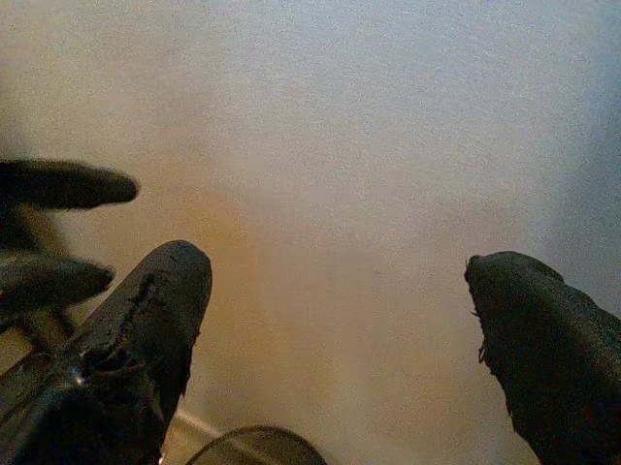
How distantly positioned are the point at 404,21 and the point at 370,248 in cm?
16.9

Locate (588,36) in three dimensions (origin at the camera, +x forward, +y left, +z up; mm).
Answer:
(189, -133, 92)

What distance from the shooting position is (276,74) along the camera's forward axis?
0.27 m

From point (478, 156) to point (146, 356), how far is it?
0.23 m

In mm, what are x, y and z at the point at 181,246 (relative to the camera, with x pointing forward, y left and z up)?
(94, 31, -4)

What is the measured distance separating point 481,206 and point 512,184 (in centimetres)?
2.4

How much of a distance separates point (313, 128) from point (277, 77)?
0.141ft

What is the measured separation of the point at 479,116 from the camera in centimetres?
23.0

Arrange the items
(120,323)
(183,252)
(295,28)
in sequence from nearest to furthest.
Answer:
(120,323)
(183,252)
(295,28)

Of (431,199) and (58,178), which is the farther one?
(431,199)

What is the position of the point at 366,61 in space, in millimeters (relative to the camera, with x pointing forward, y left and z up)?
(245, -34, 104)

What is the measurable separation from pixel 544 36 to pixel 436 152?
3.22 inches

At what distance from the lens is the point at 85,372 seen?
0.06 metres

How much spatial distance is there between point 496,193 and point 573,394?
0.660 feet

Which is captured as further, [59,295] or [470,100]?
[470,100]

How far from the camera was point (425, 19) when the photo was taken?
0.716ft

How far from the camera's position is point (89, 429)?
5.5 cm

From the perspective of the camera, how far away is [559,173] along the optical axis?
0.734 ft

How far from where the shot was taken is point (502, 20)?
202 millimetres

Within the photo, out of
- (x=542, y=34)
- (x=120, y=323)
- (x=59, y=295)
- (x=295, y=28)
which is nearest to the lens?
(x=120, y=323)

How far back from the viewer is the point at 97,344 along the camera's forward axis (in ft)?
0.20

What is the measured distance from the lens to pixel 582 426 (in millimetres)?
63

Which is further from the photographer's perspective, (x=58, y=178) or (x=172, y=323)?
(x=58, y=178)
